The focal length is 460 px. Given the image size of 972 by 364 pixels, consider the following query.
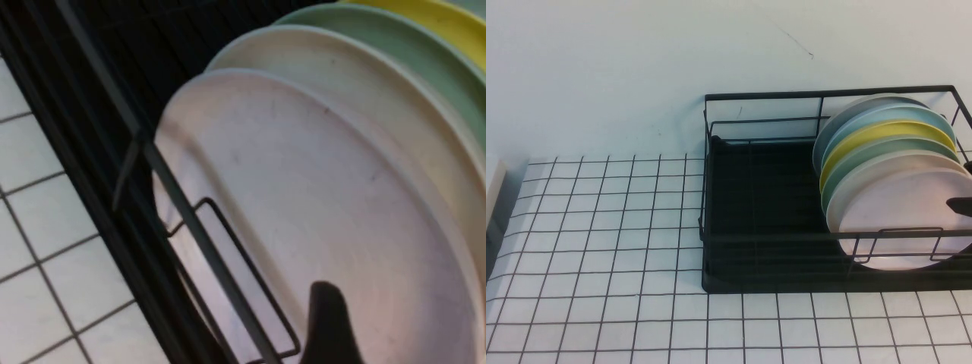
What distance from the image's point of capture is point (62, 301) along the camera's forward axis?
289 millimetres

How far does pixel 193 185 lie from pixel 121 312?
10.0 centimetres

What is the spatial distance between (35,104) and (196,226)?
0.201m

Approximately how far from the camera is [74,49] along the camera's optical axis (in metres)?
0.355

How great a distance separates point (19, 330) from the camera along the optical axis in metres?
0.274

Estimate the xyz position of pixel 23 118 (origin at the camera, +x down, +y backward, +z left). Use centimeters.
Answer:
(-5.1, -33.5, 15.5)

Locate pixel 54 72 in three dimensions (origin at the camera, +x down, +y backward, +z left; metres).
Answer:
(-0.085, -0.340, 0.134)

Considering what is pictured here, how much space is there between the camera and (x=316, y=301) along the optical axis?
0.329 ft

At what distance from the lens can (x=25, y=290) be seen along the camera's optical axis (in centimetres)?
28.4

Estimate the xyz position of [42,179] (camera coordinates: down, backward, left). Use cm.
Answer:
(-0.6, -32.0, 13.5)

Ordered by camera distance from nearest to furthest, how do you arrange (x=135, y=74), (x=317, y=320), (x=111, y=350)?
(x=317, y=320) → (x=111, y=350) → (x=135, y=74)

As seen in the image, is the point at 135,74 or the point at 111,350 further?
the point at 135,74

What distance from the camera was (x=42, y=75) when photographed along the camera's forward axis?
332 mm

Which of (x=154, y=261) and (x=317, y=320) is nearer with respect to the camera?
(x=317, y=320)

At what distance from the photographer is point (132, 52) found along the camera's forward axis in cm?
37.6

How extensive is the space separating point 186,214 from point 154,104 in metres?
0.187

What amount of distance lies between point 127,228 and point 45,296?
63mm

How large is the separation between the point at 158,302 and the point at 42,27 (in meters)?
0.220

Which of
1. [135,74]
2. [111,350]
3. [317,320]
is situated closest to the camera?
[317,320]

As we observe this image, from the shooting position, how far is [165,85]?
1.230 ft

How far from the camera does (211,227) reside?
276 millimetres

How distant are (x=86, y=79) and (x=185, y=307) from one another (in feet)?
0.612
